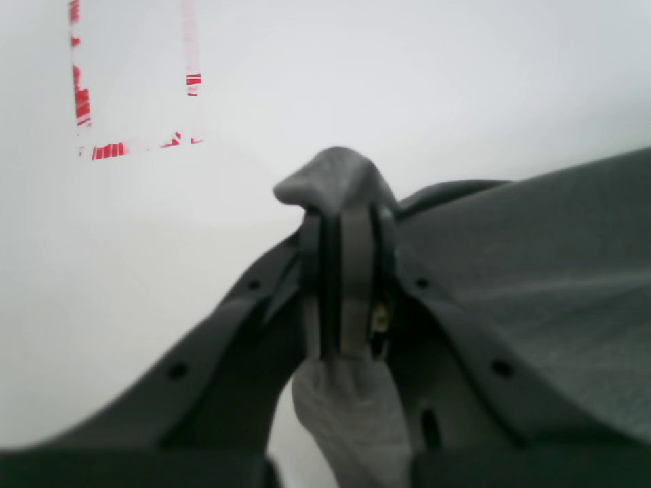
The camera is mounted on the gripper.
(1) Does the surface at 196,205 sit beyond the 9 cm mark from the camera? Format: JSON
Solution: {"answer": true}
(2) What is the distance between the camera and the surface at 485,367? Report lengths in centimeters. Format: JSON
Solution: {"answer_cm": 6.0}
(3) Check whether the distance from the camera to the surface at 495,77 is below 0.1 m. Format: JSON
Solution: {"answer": false}
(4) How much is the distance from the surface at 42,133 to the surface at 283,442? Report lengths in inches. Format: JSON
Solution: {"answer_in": 9.8}
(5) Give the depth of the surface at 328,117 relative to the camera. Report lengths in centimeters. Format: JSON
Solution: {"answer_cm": 20.6}
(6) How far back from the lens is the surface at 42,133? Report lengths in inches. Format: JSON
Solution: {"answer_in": 10.0}
